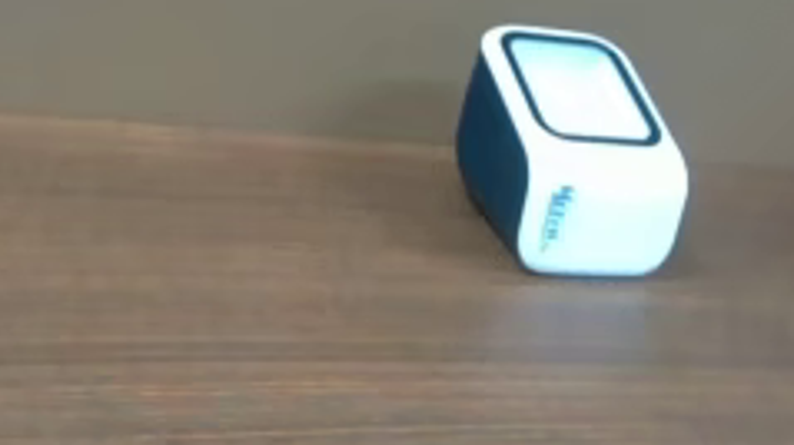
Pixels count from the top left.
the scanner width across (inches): 4.4
